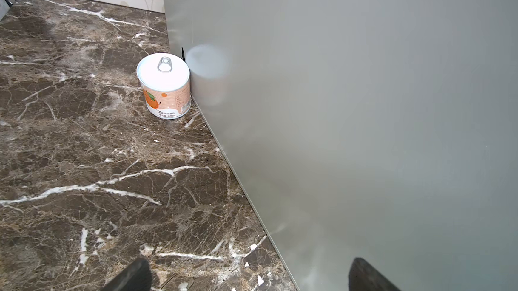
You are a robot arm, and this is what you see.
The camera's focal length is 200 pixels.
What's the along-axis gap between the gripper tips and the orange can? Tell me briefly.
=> The orange can is 25.1 cm ahead.
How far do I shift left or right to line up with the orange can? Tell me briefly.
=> Estimate: 12.2 cm left.
